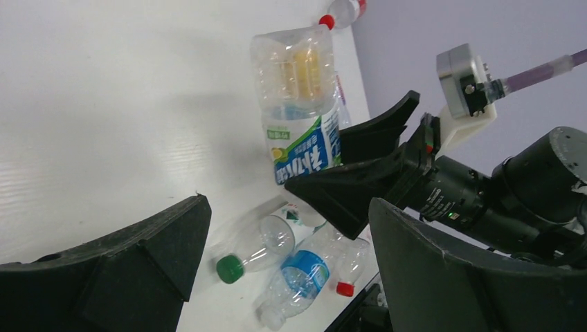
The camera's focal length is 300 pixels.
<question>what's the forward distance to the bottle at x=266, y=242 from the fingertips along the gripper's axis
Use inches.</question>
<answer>3.8 in.</answer>
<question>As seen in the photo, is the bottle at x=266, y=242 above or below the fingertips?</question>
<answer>Below.</answer>
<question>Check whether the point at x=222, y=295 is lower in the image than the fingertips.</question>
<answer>Yes.</answer>
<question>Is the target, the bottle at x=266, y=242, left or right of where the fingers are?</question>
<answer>Left.</answer>
